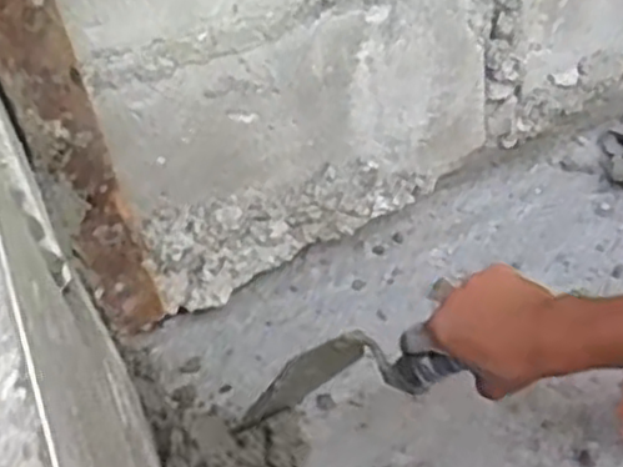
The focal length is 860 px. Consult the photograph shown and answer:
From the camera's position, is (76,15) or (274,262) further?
(274,262)

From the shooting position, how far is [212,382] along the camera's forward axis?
78.1 cm

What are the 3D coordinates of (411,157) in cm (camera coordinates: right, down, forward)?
(10.2, -7.7, 87.1)

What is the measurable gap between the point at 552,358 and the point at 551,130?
1.447 feet

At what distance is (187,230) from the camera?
79.8cm

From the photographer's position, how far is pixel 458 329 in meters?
0.574

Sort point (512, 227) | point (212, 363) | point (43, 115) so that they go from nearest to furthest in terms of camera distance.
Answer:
point (43, 115), point (212, 363), point (512, 227)

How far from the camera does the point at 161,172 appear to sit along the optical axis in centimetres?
76.7

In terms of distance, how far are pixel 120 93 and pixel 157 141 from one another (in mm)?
58

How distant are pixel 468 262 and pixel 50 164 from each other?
40.2 cm

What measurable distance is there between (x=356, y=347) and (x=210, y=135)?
23.5 cm

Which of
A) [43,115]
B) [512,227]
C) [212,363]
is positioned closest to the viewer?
[43,115]

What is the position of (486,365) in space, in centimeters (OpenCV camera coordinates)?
(11.7, 8.8, 56.4)

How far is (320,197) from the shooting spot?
2.748 ft

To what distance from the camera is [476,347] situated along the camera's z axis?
0.567 m

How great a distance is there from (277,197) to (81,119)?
241 mm

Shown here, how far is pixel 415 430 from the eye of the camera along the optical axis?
0.711 metres

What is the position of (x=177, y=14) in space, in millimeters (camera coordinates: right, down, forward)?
(-102, -170, 687)

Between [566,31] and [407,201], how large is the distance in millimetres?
238

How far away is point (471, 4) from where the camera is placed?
793mm

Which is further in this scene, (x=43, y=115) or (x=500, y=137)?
(x=500, y=137)

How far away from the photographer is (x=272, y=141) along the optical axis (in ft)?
2.613

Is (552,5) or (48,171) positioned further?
(552,5)
